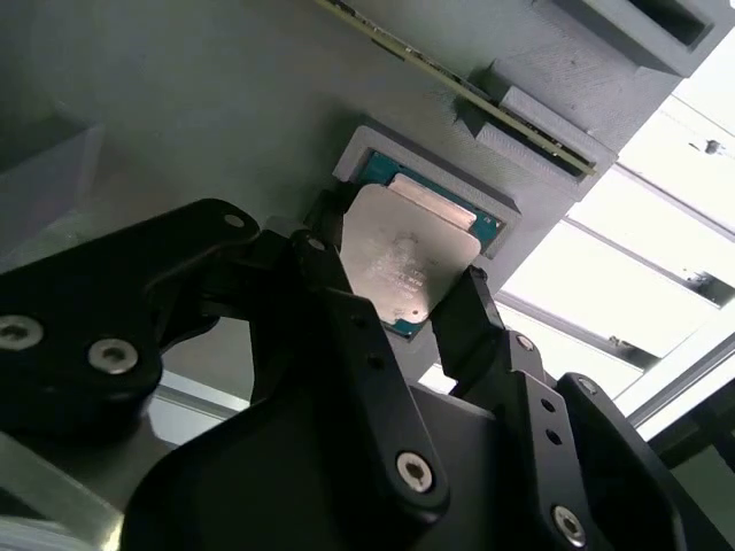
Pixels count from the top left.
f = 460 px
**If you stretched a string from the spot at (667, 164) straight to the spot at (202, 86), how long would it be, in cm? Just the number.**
14.9

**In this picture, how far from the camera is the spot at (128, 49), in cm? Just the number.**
12.6

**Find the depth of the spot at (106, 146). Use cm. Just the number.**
14.0

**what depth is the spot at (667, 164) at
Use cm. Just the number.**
14.8

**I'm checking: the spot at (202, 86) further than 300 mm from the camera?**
No.

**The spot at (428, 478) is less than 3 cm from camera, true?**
No.

